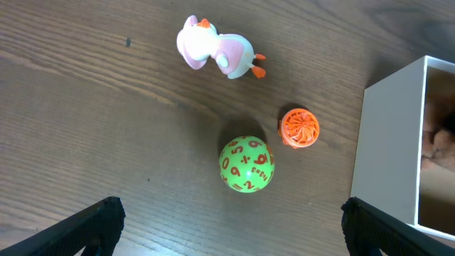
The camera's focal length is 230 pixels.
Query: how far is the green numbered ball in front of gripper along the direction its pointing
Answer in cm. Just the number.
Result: 13
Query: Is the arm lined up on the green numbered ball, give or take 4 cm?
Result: no
